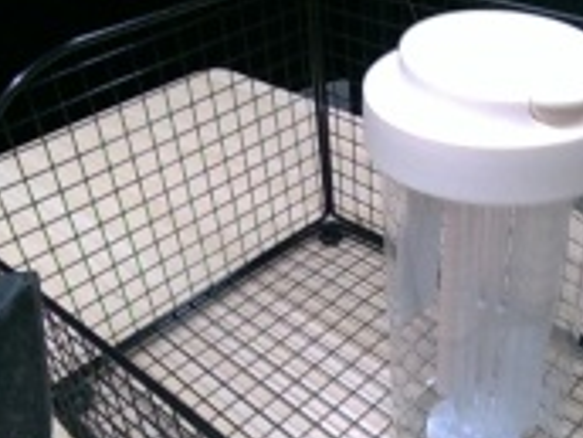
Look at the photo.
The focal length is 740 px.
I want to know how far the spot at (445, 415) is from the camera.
Approximately 271mm

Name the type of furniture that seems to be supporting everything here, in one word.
Table

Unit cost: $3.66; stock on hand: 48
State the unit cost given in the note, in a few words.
$3.66 per unit

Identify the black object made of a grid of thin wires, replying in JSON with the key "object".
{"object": "wire basket"}

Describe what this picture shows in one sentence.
A clear plastic container with a white lid stands in a black wire mesh basket on a pale surface, against a dark background.

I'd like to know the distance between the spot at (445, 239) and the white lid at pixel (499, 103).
Approximately 47mm

